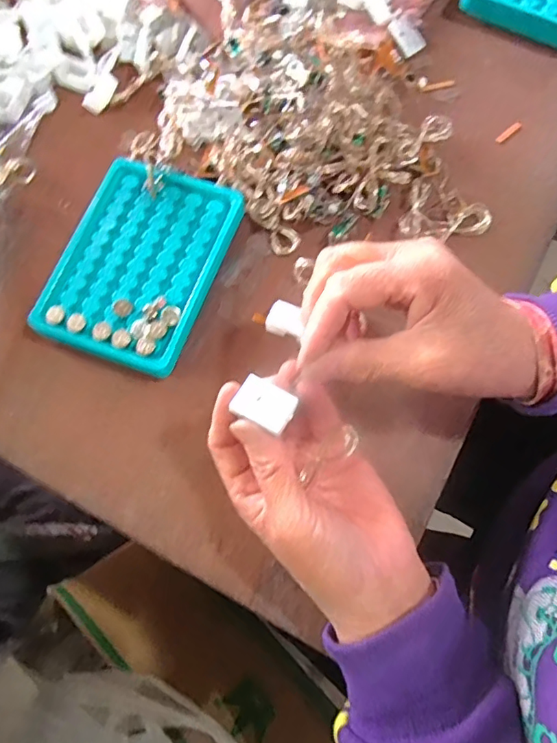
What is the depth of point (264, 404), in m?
0.237
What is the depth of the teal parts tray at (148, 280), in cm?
33.9
